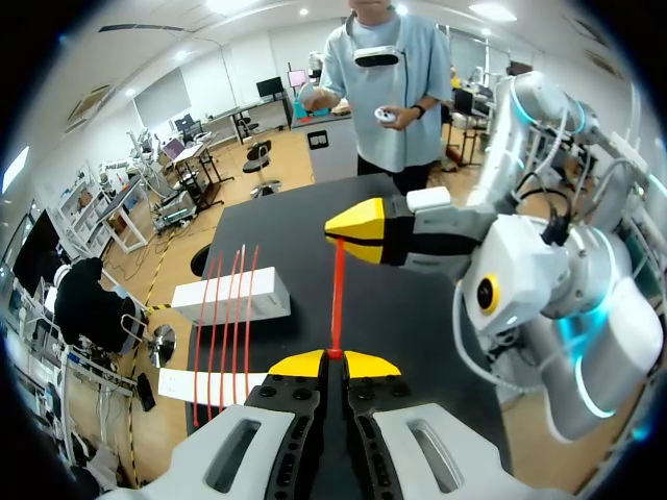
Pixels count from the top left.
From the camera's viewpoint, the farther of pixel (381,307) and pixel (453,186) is pixel (453,186).
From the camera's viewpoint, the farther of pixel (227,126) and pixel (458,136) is pixel (227,126).
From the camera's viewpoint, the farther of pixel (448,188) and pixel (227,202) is pixel (227,202).
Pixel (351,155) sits 5.7 ft from the camera.
